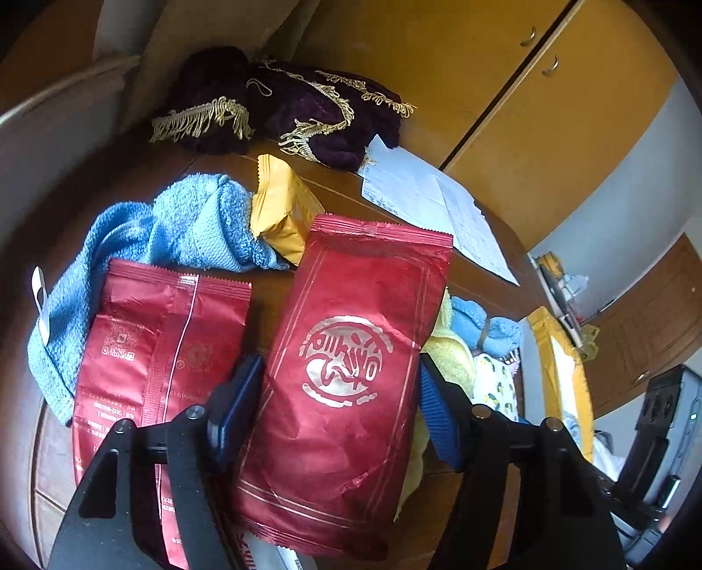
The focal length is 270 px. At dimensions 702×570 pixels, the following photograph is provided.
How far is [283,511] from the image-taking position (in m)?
0.071

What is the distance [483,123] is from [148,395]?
25.42 inches

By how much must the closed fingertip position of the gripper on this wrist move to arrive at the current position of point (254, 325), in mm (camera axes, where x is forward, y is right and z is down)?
(21, -48, -13)

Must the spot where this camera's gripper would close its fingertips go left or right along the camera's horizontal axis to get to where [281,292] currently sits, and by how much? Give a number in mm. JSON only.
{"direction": "left", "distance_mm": 36}

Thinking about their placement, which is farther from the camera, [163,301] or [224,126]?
[224,126]

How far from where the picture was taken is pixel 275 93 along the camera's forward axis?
0.258 metres

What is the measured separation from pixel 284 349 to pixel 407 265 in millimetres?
70

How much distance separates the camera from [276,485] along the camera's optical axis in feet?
0.252

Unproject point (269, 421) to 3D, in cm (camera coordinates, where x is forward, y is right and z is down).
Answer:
(9.1, -2.6, 5.0)

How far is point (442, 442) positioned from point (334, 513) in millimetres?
47

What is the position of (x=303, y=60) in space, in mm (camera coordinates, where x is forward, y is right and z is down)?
(374, -64, -429)

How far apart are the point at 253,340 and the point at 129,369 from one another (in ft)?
0.238

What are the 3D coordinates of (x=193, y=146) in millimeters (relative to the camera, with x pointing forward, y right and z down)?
(212, -140, -139)

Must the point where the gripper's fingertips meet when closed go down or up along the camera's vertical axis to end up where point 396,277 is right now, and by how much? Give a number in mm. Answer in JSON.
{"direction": "up", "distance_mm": 40}

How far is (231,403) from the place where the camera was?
3.07 inches

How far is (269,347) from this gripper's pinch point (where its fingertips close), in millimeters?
42

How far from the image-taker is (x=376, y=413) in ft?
0.307

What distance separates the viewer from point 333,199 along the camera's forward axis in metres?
0.265

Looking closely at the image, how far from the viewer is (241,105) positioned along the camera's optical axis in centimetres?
20.7

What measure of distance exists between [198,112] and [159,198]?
135mm

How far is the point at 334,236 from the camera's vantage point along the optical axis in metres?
0.139

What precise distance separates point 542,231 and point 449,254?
0.759 meters

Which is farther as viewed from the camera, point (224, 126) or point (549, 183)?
point (549, 183)

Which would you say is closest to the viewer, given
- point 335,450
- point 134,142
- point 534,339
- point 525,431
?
point 525,431

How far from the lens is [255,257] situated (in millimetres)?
153

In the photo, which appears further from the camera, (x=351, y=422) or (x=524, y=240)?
(x=524, y=240)

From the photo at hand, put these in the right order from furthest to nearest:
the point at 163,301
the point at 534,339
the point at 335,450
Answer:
the point at 534,339
the point at 163,301
the point at 335,450
